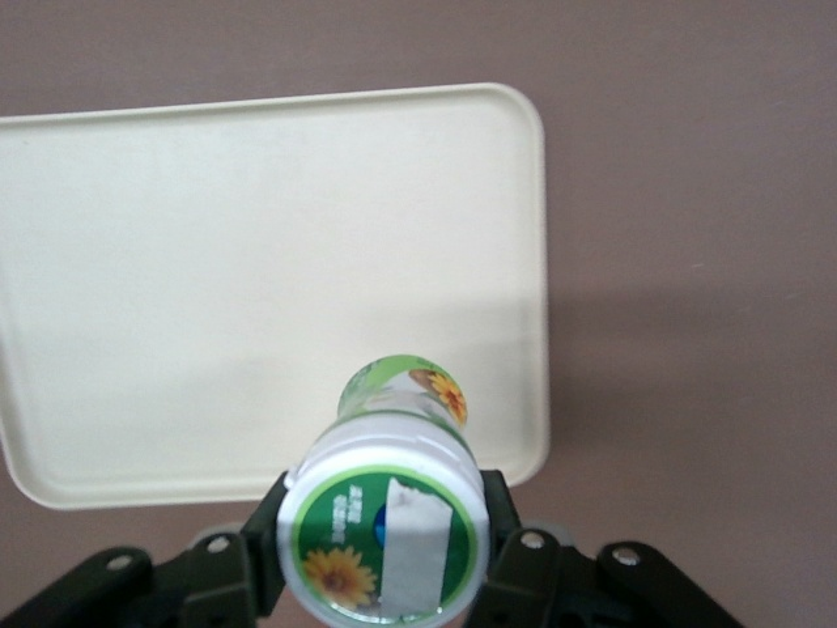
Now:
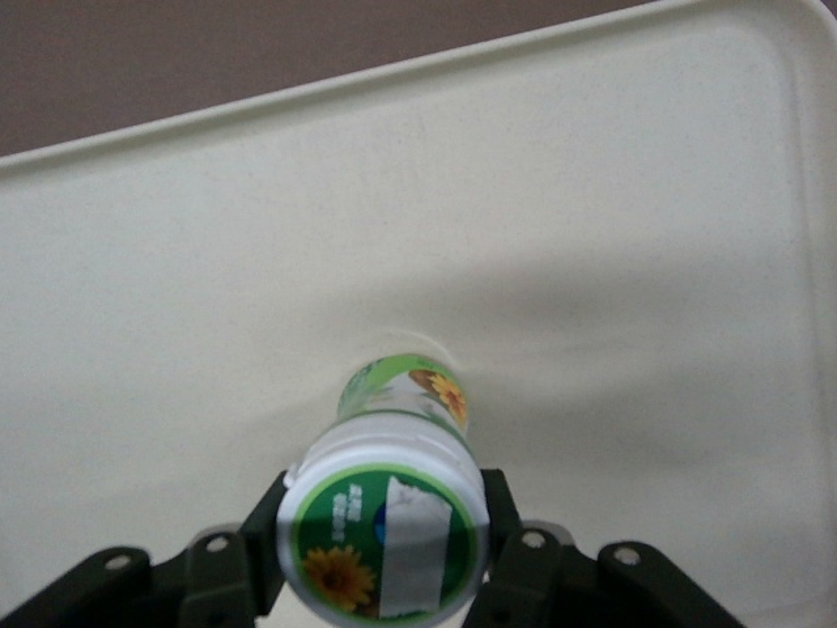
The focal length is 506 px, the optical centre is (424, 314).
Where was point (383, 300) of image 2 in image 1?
[274, 230]
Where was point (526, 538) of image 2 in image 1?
on the gripper
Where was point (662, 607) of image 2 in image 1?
on the gripper
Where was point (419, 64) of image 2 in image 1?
[309, 94]
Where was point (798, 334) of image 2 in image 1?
[517, 288]
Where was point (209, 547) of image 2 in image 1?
on the gripper
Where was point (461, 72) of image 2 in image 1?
[333, 102]
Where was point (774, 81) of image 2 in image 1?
[514, 137]
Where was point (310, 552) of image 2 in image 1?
moved
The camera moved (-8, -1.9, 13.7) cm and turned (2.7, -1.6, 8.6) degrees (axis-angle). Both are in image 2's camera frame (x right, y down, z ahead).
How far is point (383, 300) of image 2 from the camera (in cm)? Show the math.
Match in image 1: (274, 230)
Lens distortion: small
With the camera's turn undone = (274, 230) rotated by (-2.7, 1.6, -8.6) degrees = (281, 277)
Parallax in x = 281 - 383 = -102 px
Pixels from centre = 281 - 424 = -143 px
Depth = (focal length × move right - pixels from centre × move ahead) / parallax = (506 × (-8) - (-143) × 13.7) / (-102) = (-4048 - (-1959.1)) / (-102) = -2088.9 / (-102) = 20.5 cm
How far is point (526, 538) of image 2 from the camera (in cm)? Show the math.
Match in image 1: it moves with the camera, so can't triangulate
Depth ≈ 10.6 cm
